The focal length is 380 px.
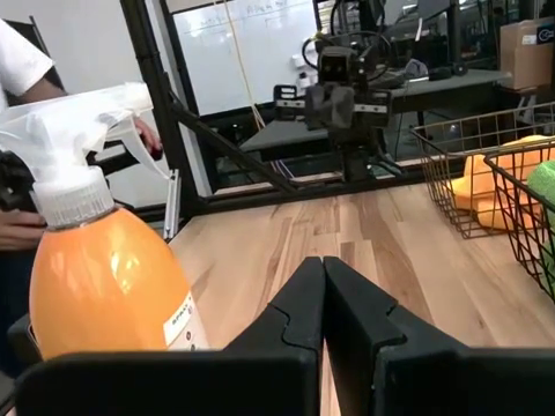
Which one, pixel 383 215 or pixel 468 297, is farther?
pixel 383 215

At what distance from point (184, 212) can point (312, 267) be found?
75.3cm

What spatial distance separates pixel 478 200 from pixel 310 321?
1.738ft

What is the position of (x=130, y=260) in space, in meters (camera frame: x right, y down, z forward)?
(-0.077, 0.028, 0.198)

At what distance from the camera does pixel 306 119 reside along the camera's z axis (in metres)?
0.58

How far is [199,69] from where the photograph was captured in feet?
11.33

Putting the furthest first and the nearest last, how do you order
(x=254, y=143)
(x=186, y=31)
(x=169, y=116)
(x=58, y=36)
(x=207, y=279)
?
(x=186, y=31) > (x=58, y=36) > (x=254, y=143) > (x=169, y=116) > (x=207, y=279)

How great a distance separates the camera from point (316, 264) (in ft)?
0.33

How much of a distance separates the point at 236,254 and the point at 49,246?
409 mm

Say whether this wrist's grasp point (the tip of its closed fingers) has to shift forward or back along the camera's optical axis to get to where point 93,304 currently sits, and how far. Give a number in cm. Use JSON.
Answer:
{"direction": "forward", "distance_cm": 7.8}

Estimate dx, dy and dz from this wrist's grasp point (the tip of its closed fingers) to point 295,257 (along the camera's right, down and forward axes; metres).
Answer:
(0.012, 0.053, 0.438)

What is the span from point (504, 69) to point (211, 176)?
276.4 centimetres

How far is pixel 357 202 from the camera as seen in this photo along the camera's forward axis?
0.71 m

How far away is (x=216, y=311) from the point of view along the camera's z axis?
0.45 metres

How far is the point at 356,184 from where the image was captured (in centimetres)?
76.0

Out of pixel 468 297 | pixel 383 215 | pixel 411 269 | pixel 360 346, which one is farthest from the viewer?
pixel 383 215

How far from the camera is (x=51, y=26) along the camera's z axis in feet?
9.00

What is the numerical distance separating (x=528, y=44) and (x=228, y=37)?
92.10 inches

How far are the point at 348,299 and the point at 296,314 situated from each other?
0.043ft

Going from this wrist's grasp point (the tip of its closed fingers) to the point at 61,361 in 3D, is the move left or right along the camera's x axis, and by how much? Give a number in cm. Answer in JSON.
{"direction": "left", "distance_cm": 3.5}

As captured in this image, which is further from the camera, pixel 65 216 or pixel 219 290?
pixel 219 290

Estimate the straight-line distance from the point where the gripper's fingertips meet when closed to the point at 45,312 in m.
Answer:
0.16

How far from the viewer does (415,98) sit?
105.0cm

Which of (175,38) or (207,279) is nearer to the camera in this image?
(207,279)

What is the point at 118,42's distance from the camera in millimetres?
2774

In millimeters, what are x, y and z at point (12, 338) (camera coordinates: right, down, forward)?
(-283, 139, 405)

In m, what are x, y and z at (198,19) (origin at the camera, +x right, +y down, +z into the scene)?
(-0.698, -1.671, 3.338)
